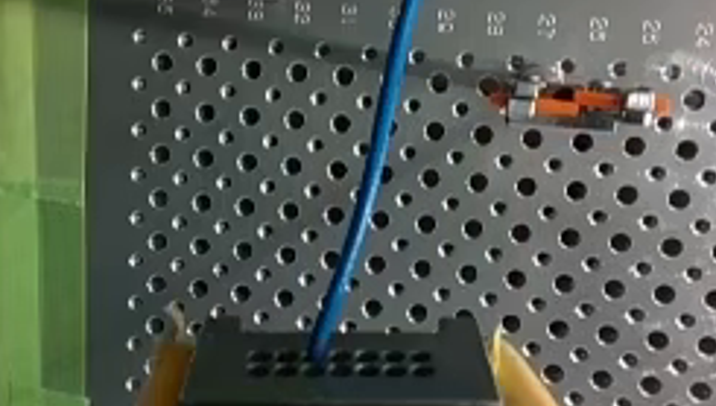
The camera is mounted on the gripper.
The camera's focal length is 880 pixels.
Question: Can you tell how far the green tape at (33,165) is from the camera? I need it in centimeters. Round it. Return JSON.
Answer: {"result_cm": 40}

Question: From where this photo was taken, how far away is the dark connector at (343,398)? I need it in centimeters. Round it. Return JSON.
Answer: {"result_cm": 11}

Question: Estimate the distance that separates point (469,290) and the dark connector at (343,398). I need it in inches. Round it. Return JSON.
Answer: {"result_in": 11}

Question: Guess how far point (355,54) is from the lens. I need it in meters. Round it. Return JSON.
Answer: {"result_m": 0.37}

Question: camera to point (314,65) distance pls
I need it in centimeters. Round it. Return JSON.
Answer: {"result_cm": 37}

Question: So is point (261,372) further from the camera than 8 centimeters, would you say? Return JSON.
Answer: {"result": true}

